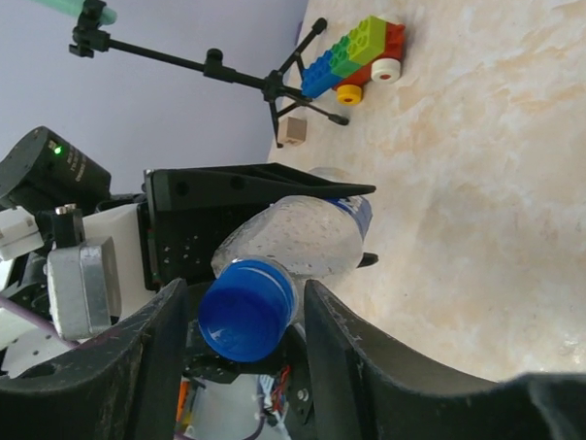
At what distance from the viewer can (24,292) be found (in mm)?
309

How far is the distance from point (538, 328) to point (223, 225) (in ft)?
0.653

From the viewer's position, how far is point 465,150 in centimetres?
33.7

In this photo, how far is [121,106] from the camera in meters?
0.659

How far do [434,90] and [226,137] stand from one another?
434 mm

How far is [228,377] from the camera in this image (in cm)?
48.0

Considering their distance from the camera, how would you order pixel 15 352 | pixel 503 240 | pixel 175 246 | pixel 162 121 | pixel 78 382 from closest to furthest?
pixel 78 382, pixel 175 246, pixel 503 240, pixel 15 352, pixel 162 121

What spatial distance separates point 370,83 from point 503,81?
177 mm

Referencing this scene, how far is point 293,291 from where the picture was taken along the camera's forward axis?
5.84 inches

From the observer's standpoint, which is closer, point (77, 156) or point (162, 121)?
point (77, 156)

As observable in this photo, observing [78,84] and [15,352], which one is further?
[78,84]

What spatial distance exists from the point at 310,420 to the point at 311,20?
21.66 inches

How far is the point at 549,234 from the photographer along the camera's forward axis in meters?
0.266

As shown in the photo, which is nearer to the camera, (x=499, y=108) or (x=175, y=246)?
(x=175, y=246)

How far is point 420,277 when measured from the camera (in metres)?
0.356

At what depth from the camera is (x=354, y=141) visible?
18.96 inches

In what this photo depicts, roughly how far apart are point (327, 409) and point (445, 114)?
12.37 inches

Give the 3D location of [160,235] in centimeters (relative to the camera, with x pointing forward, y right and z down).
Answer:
(22.0, -7.1, 0.8)

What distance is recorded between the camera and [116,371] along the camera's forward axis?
0.069 meters

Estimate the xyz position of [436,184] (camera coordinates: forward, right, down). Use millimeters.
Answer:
(359, 118, -30)

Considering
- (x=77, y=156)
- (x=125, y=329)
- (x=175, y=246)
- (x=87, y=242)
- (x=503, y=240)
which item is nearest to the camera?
(x=125, y=329)

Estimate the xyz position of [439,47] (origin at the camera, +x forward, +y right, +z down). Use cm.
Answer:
(38.1, 12.7, -15.2)

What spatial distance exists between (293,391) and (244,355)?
15.41 inches
